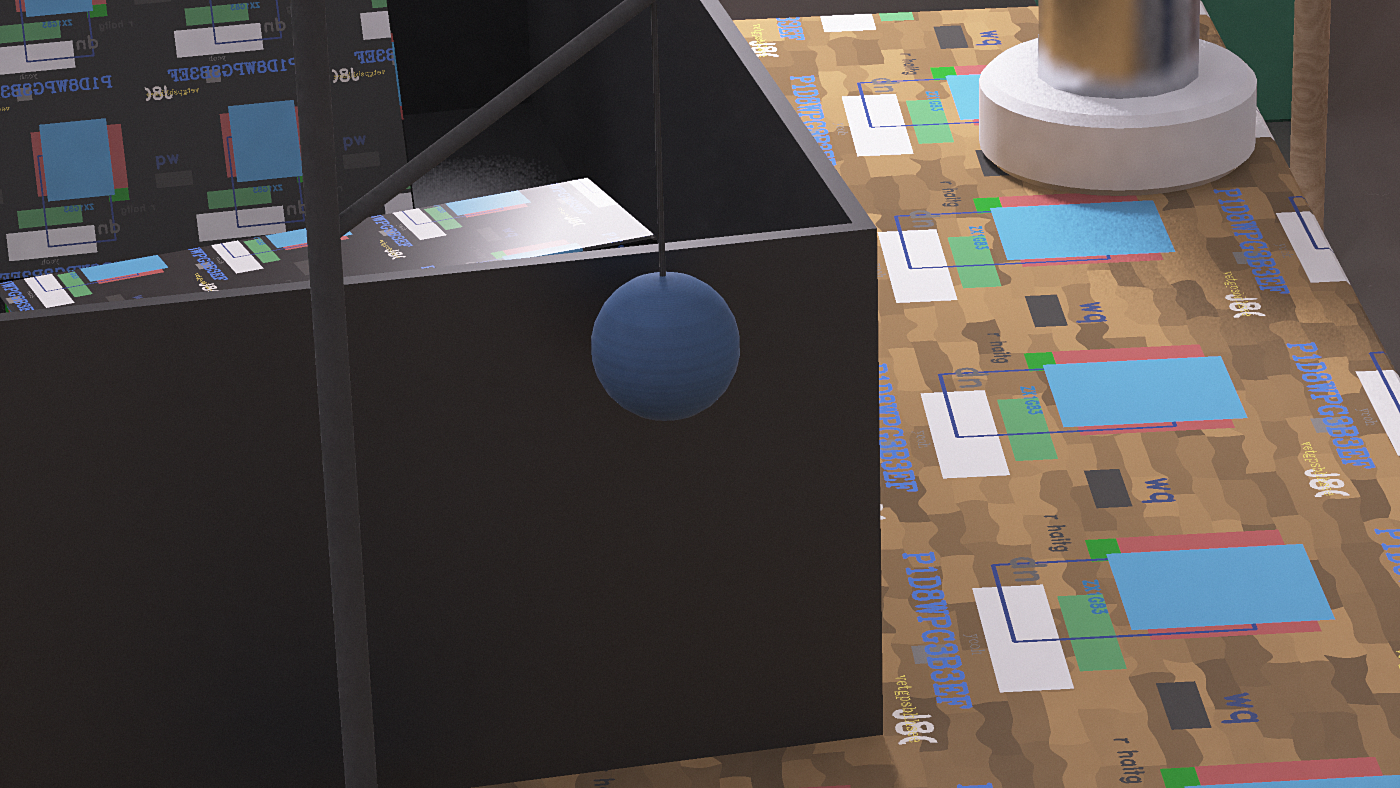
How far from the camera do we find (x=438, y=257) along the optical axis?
1308 mm

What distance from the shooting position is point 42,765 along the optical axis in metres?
1.269

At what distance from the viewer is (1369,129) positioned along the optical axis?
3725 millimetres

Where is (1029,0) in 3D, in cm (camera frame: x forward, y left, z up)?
(407.2, -31.6, 37.7)

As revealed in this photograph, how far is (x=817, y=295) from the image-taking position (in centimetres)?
126.2

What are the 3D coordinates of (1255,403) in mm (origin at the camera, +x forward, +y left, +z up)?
(1549, -202, -3)

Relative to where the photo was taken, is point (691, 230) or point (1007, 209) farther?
point (1007, 209)

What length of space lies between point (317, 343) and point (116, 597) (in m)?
0.148

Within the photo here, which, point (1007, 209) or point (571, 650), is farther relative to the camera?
point (1007, 209)

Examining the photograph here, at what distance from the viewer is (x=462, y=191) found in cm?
176.0

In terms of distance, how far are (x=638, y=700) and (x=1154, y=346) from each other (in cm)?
36.9

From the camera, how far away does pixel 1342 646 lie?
1.372 metres

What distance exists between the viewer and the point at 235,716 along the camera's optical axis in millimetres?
1276

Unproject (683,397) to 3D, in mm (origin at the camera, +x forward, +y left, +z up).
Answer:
(1205, 5, -1)

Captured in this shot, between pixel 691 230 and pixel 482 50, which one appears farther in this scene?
pixel 482 50

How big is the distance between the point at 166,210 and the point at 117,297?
325 mm

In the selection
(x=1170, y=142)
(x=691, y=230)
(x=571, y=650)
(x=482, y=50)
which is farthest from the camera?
(x=482, y=50)

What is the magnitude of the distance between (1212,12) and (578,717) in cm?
248.5

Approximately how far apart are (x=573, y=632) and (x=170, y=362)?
15.4 centimetres

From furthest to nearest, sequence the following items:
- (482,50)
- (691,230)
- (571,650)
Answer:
(482,50) > (691,230) > (571,650)

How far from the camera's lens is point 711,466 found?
1.277 metres

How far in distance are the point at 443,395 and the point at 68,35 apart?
0.420 metres

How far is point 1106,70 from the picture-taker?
1.743 m
